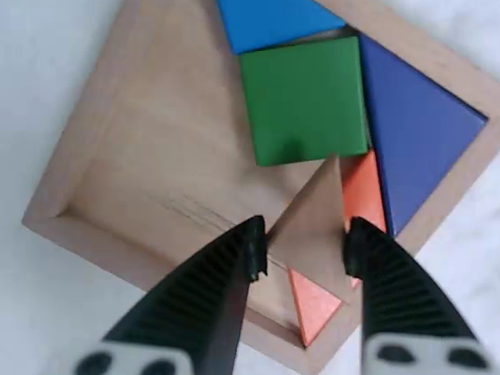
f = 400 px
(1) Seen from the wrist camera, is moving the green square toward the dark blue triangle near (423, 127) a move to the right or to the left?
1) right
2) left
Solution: 1
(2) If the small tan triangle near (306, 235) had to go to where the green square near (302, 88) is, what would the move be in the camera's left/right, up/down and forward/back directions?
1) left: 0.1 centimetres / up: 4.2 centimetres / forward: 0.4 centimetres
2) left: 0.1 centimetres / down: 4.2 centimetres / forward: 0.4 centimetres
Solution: 1
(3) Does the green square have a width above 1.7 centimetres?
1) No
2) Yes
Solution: 2
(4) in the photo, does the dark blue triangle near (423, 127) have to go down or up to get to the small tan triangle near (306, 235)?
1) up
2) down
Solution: 2
